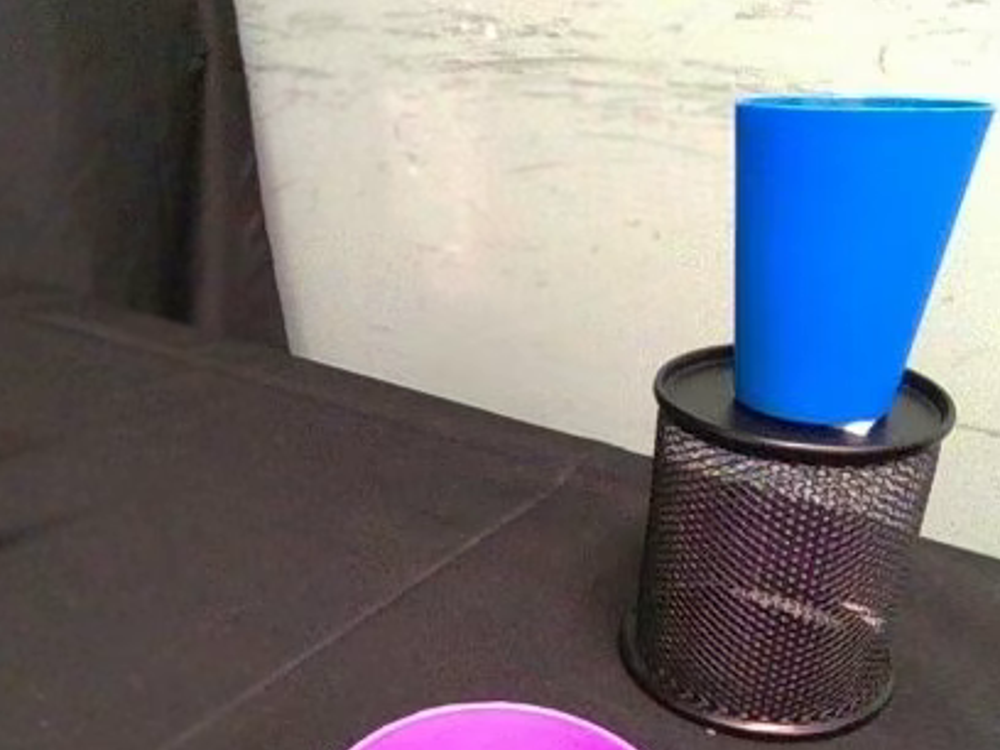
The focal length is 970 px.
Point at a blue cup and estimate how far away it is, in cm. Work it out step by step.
Location: (851, 248)
Edge pixels: (733, 261), (941, 265)
Size in the image = √((941 - 733)² + (265 - 261)²) = 208 px
True size ≈ 5.1 cm
Distance = focal length · true size / size in the image = 970 · 5.1 / 208 = 23.8 cm
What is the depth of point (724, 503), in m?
0.269
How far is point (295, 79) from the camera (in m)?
0.922
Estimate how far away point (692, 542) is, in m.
0.283
